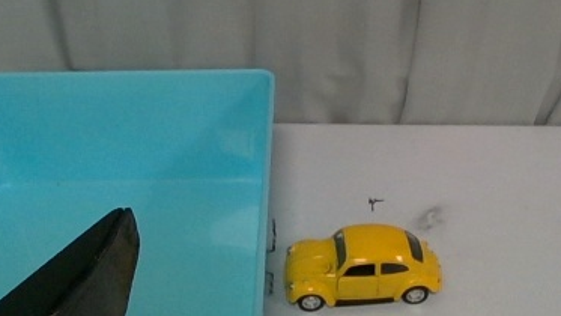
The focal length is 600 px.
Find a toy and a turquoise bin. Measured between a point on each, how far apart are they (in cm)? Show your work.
Toy: at (370, 262), depth: about 38.4 cm
Turquoise bin: at (12, 161), depth: about 48.3 cm
Difference in the image plane: about 28.5 cm
Depth difference = 48.3 - 38.4 = 9.9 cm
Distance = sqrt(difference in the image plane^2 + depth difference^2) = sqrt(28.5^2 + 9.9^2) = 30.2 cm
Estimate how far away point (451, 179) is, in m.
0.511
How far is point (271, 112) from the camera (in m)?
0.415
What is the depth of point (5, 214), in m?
0.464
